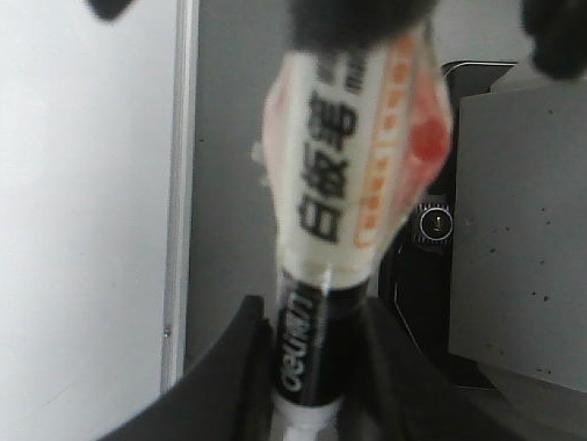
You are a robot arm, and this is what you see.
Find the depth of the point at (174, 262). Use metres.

0.371 metres

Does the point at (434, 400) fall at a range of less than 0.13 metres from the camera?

yes

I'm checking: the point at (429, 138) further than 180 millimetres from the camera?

no

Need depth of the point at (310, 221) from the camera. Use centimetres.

8.3 centimetres

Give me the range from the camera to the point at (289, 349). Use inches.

4.0 inches

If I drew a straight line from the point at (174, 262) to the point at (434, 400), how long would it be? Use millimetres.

307 millimetres

